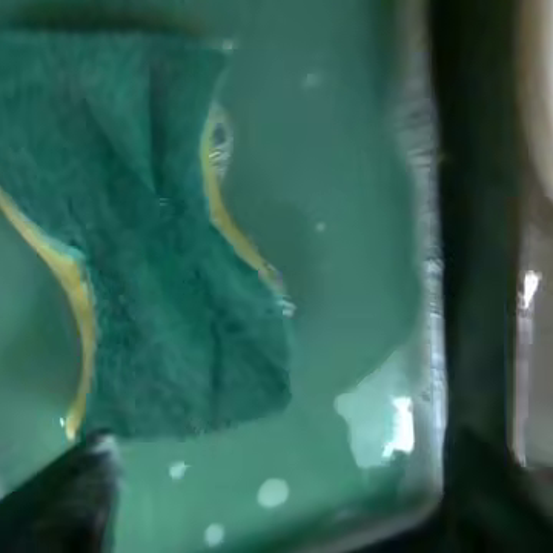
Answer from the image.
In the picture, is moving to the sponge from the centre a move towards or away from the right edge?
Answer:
away from
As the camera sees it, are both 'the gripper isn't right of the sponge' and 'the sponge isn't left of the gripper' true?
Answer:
no
